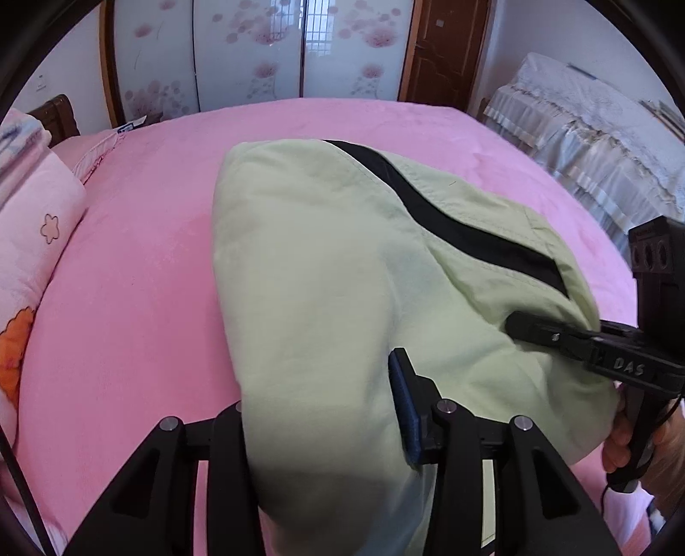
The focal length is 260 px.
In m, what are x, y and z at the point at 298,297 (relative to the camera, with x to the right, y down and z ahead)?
(-0.017, 0.003, 0.105)

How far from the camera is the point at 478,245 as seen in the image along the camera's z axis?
204 millimetres

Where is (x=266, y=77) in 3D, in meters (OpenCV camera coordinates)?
(-0.480, -1.376, 1.242)

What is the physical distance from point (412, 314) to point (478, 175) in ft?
1.99

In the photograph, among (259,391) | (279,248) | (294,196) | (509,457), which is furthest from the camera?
(294,196)

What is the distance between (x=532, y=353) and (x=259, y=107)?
116.4 centimetres

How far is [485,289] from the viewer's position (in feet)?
0.62

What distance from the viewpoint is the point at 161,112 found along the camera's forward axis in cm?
117.9

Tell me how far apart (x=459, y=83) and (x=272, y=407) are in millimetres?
3160

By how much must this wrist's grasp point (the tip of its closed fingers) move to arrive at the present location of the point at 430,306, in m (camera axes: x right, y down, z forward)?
(0.064, -0.023, 0.051)

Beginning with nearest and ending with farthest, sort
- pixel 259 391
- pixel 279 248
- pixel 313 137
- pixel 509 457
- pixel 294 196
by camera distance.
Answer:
pixel 509 457
pixel 259 391
pixel 279 248
pixel 294 196
pixel 313 137

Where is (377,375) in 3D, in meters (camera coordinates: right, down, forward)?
(0.013, 0.031, 0.091)

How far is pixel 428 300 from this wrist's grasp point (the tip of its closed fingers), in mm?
87

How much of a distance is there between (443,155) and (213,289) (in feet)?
2.22

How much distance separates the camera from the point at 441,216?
0.22 m

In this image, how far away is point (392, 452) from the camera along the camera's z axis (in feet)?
0.24

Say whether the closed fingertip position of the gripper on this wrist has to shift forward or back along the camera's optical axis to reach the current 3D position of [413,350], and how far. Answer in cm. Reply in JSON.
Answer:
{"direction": "forward", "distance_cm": 2.9}

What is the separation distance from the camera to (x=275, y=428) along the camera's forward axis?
69 mm

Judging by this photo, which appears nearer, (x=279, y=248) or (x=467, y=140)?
(x=279, y=248)

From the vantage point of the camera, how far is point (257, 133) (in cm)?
64.4

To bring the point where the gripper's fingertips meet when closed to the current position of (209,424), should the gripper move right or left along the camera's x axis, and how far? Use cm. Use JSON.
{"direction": "left", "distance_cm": 4.4}

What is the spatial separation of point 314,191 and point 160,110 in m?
1.98

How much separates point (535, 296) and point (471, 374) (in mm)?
88

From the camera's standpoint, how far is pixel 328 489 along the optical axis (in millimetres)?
63

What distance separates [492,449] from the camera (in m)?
0.06

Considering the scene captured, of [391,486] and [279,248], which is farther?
[279,248]

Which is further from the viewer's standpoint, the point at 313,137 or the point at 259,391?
the point at 313,137
